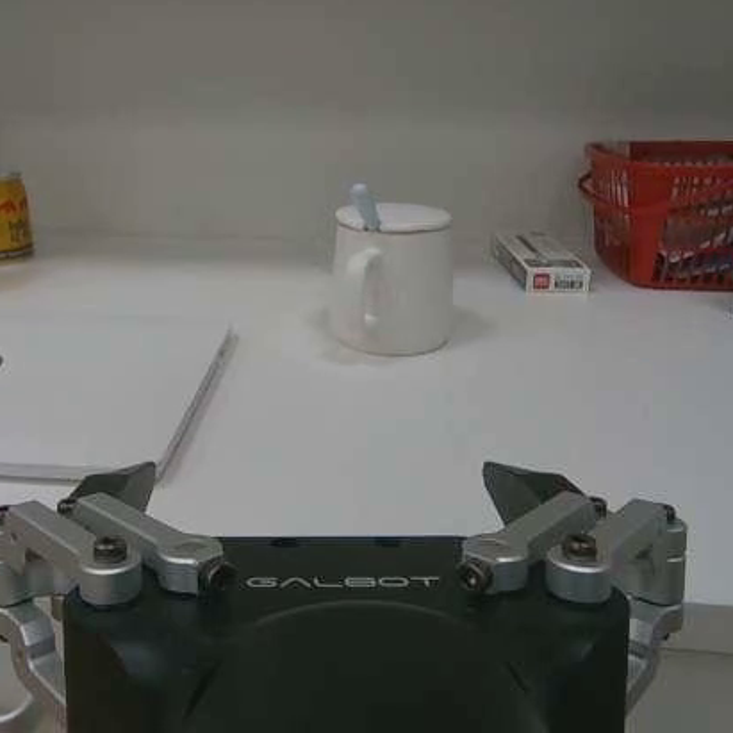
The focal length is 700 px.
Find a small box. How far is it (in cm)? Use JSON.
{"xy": [534, 255], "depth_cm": 67.1}
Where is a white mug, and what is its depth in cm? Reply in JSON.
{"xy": [391, 309], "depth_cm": 49.2}
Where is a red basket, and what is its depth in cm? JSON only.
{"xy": [676, 202], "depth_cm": 59.4}
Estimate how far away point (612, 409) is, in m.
0.43
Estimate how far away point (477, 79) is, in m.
0.75
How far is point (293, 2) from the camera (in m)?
0.74
